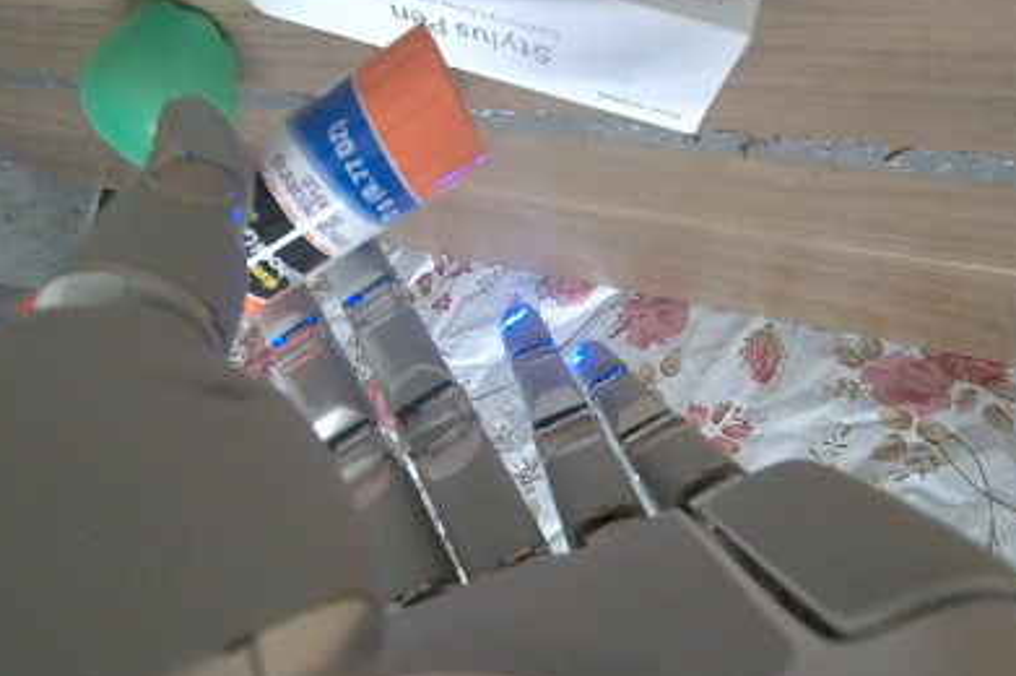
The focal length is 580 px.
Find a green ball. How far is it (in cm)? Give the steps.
Pixel: (165, 58)
Edge pixels: (83, 112), (228, 47)
Size in pixels = sqrt((228 - 83)^2 + (112 - 47)^2) = 159 px
True size: about 7.3 cm
Distance from the camera = focal length * true size / size in pixels = 580 * 7.3 / 159 = 26.6 cm
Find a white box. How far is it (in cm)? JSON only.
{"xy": [585, 22], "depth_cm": 19.6}
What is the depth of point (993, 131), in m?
0.21
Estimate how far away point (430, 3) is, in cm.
20.9
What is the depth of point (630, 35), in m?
0.20
